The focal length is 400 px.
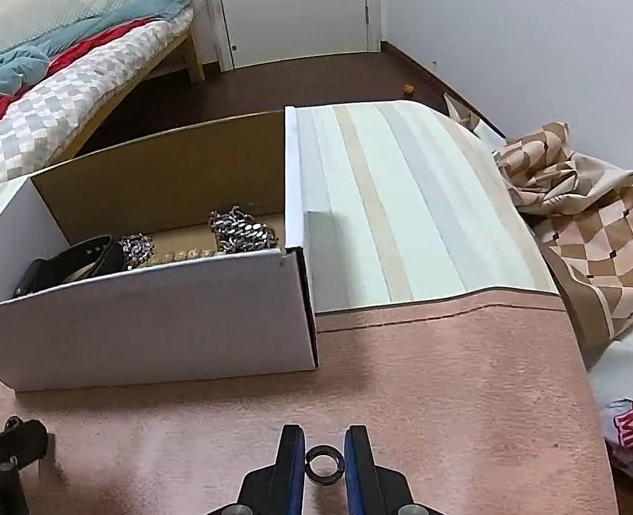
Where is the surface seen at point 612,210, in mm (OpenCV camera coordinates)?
(489, -106, 528)

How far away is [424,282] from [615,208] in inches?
22.06

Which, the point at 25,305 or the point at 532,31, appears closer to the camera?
the point at 25,305

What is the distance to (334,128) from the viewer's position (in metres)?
0.334

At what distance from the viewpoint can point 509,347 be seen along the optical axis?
167 millimetres

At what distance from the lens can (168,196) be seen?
0.233 m

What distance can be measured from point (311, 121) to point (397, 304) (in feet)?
0.727

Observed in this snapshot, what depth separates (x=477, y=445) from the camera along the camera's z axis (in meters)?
0.135

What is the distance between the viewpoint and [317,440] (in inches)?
5.65

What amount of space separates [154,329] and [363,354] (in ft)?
0.294

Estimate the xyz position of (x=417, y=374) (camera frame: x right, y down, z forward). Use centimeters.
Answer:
(4.4, 4.9, 16.1)

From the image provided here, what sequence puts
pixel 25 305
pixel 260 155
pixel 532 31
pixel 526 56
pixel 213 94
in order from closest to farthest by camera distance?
pixel 25 305 < pixel 260 155 < pixel 532 31 < pixel 526 56 < pixel 213 94

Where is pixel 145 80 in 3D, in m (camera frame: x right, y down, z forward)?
(-1.016, -1.124, 2.093)

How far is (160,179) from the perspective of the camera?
225 mm

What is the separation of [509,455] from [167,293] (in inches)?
5.63

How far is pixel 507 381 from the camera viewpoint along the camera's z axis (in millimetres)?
154

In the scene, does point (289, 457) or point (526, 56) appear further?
point (526, 56)

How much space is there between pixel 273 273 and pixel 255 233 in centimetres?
10.4

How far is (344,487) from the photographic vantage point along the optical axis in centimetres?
12.8

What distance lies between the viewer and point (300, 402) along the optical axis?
0.512ft

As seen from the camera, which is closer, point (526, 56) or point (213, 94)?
point (526, 56)

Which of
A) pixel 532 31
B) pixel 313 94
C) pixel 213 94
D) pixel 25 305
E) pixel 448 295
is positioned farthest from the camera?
pixel 213 94
